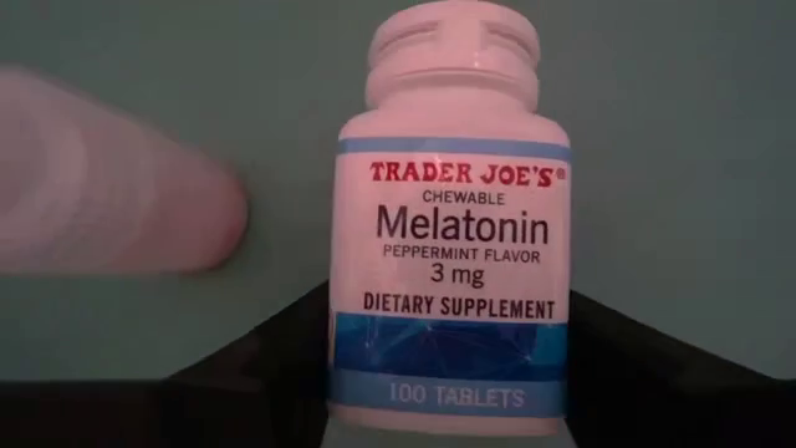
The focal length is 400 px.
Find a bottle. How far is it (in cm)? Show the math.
Pixel: (449, 293)
Edges: (333, 213), (568, 221)
Apparent size = sqrt((568 - 333)^2 + (221 - 213)^2) = 235 px
True size: about 4.5 cm
Depth = focal length * true size / apparent size = 400 * 4.5 / 235 = 7.7 cm
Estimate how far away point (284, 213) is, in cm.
12.1
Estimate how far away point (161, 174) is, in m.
0.080
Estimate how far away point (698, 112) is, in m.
0.120
